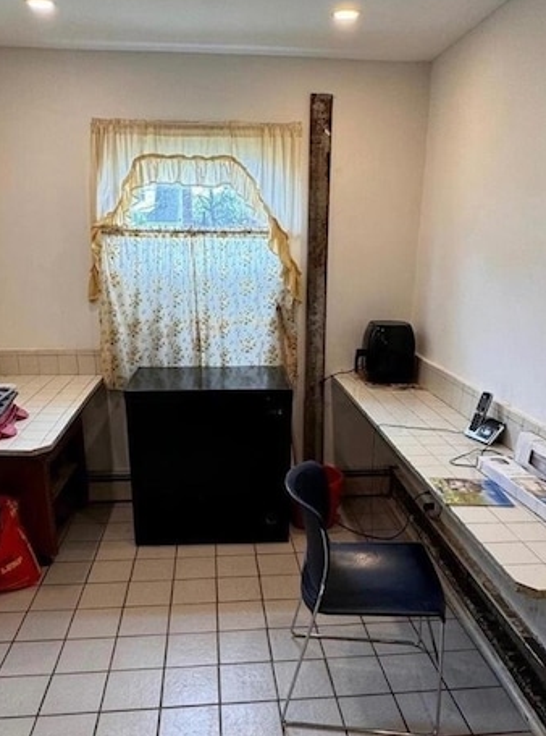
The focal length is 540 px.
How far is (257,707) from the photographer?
1.72m

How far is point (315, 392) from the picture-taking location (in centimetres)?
323

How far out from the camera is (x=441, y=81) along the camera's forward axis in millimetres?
2849

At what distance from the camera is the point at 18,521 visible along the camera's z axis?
2426mm

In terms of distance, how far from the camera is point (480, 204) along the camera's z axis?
2.42 metres

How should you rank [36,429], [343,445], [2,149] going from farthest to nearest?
[343,445]
[2,149]
[36,429]

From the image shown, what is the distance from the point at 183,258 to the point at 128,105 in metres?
0.80

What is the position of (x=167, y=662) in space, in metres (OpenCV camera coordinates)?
(-0.40, 1.10, 1.91)

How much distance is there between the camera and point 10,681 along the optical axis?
1795 mm

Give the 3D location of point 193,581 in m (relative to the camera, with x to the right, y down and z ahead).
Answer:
(-0.38, 1.00, 2.43)

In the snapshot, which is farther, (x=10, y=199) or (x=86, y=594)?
(x=10, y=199)

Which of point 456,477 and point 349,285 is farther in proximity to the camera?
point 349,285

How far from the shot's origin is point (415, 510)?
9.42 feet

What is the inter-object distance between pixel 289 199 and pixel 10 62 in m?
1.54

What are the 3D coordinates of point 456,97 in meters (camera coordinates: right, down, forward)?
(0.85, -1.24, 2.68)

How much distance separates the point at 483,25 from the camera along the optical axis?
2.41m

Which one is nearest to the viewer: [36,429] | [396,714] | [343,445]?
[396,714]

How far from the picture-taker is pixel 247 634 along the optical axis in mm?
2077

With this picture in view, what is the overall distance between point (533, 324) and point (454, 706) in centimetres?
134

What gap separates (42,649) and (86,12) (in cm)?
256

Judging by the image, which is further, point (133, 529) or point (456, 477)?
point (133, 529)

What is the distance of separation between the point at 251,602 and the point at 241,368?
4.17 feet

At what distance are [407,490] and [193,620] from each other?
1.42 m
